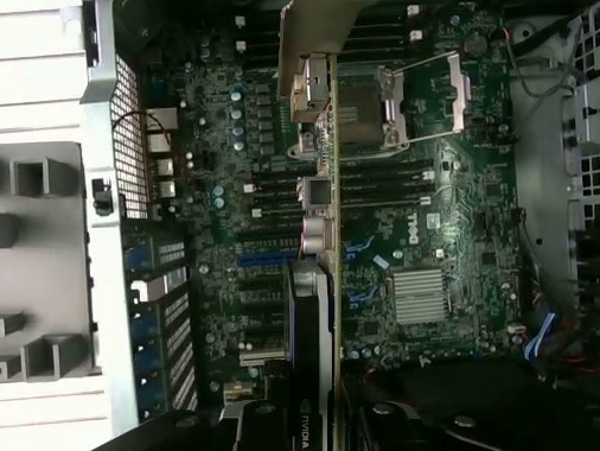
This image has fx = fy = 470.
Can you tell me whether the CPU socket near <395, 102> or the gpu near <321, 298> is closer to the camera?

the gpu

depth from camera for the motherboard near <432, 216>

40.3cm

is the spot at pixel <121, 81> closer than 60cm to the camera

yep

How far apart, point to point, are the CPU socket near <395, 102> and the motherboard near <432, 216>?

10.1cm

how far away is the gpu near <321, 298> from the spot at pixel <46, 190>

31.0cm

Guess how far the spot at pixel <366, 50> is from the lens.

39.8cm

What's the camera's distance to the spot at pixel <486, 203>?

40.6cm

